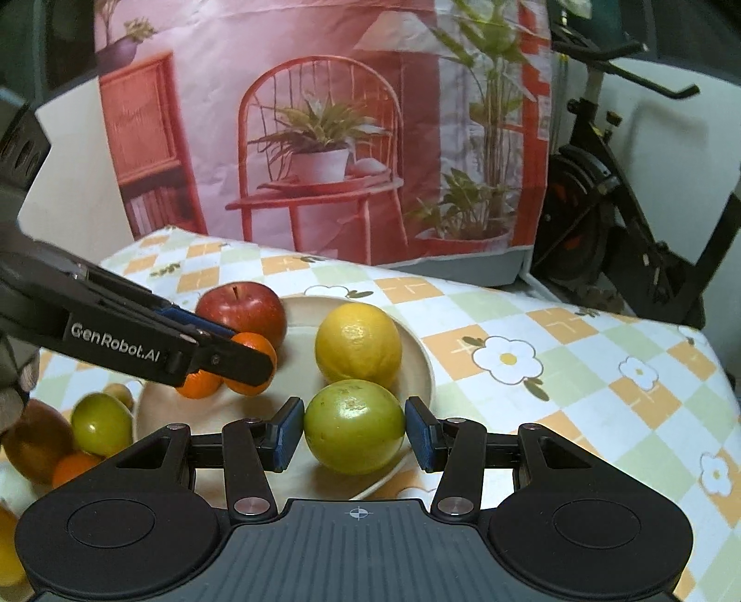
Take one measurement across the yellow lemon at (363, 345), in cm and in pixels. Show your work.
Actual span ≈ 5.3 cm
Opposite edges: (315, 338), (402, 351)
Apparent span = √((402 - 315)² + (351 - 338)²) = 88 px
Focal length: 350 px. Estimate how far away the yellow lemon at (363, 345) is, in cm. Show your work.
Distance = focal length · actual span / apparent span = 350 · 5.3 / 88 = 21.1 cm
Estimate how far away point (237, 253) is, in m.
0.454
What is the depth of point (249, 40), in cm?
56.8
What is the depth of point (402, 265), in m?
1.034
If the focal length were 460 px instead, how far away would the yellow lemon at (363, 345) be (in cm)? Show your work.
Distance = focal length · actual span / apparent span = 460 · 5.3 / 88 = 27.7 cm
